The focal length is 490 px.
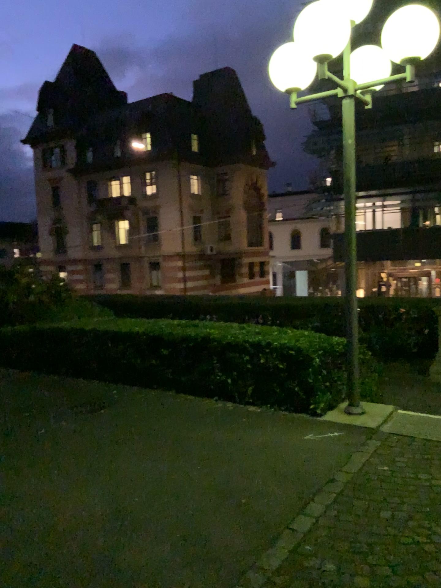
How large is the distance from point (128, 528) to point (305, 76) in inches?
154

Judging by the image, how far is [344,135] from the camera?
4.91m

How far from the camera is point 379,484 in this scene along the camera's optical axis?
3.45 meters

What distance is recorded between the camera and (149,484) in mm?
3557

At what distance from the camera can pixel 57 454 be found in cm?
420

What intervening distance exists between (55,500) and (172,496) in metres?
0.81

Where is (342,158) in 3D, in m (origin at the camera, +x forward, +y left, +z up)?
(4.91, -1.23, 1.29)

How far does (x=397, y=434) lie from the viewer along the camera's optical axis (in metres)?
4.39

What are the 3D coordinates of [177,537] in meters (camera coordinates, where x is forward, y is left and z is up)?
(2.85, 0.25, -1.45)

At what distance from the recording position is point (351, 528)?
9.53 ft

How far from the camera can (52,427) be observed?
16.1 ft

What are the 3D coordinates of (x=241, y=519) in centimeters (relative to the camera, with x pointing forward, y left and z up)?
(303, -13, -143)

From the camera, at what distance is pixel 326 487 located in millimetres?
3424

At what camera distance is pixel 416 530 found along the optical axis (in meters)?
2.87
